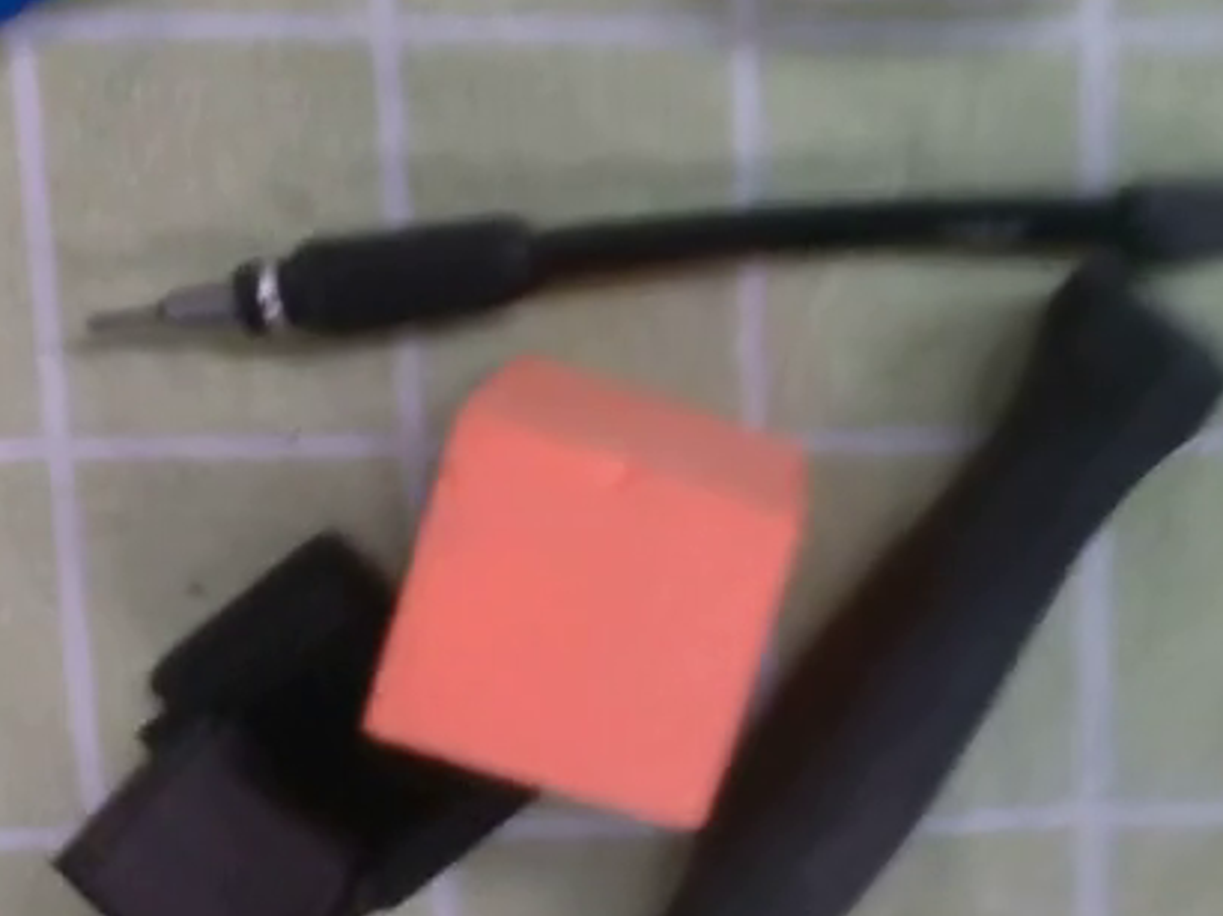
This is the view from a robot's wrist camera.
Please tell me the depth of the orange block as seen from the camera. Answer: 6.9 inches
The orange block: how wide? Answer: 1.4 inches
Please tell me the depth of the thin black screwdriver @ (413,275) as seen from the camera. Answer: 7.7 inches
